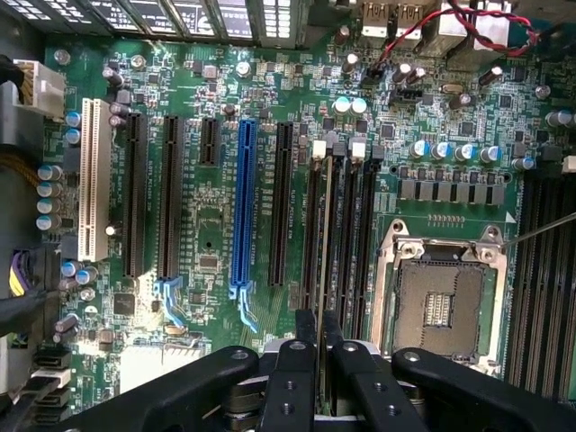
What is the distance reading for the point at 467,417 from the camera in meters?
0.087

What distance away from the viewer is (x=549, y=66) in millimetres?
199

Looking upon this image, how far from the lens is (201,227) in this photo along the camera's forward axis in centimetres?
20.0

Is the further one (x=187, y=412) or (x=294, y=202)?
(x=294, y=202)

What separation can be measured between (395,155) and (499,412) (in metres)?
0.146

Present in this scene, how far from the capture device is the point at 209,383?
8.9 cm

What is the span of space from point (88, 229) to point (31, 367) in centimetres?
8.9

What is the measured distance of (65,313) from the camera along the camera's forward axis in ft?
0.659

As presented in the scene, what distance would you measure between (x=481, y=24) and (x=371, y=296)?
14.9 centimetres

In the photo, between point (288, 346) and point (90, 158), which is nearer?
point (288, 346)

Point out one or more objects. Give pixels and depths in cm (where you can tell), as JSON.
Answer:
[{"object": "CPU socket", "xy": [441, 298], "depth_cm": 20.4}, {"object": "ram", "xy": [324, 234]}, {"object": "white socket", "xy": [91, 180], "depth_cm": 18.2}, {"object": "blue socket", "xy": [241, 207], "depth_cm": 19.3}]

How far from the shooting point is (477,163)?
201mm

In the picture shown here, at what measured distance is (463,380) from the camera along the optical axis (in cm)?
9.0

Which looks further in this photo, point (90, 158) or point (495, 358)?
point (495, 358)

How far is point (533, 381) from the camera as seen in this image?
0.207 m

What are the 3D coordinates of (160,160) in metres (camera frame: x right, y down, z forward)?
(-0.070, -0.033, 0.196)

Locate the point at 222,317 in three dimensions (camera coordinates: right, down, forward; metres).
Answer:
(-0.037, 0.056, 0.203)

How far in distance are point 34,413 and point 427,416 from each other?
0.208 m
